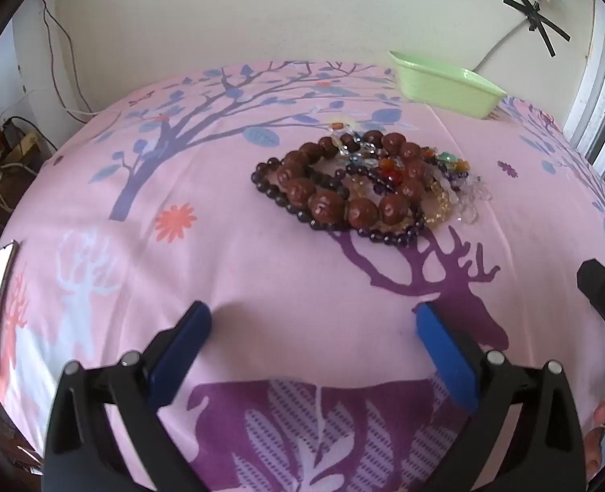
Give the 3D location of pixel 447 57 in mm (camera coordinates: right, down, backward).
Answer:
(275, -361, -313)

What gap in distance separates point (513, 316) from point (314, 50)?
0.482 m

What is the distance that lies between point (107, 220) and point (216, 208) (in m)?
0.100

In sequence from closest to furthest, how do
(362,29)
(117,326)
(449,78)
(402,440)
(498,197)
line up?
1. (402,440)
2. (117,326)
3. (498,197)
4. (449,78)
5. (362,29)

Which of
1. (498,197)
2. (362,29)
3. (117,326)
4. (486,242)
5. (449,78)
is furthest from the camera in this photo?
(362,29)

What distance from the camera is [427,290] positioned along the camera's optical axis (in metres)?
0.116

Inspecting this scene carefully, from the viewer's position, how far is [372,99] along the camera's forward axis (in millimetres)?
258

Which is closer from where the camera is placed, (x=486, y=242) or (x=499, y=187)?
(x=486, y=242)

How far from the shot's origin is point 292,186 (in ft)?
0.438

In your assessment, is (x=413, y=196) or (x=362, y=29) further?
(x=362, y=29)

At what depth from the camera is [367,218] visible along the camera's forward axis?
0.124 meters

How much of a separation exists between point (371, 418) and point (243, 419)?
0.054 meters

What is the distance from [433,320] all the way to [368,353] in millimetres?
32

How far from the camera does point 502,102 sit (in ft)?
1.090

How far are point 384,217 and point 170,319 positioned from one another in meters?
0.123

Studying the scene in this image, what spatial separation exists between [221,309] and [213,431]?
0.060 metres

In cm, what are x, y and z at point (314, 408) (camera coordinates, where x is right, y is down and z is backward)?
(0.4, 6.8, -8.8)

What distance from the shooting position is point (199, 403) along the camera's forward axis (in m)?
0.089

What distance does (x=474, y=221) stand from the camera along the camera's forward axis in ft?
0.461

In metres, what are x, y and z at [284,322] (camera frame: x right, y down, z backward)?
(-0.008, 0.035, -0.111)

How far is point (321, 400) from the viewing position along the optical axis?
3.56 inches

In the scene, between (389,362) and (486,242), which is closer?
(389,362)

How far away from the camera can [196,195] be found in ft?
0.529
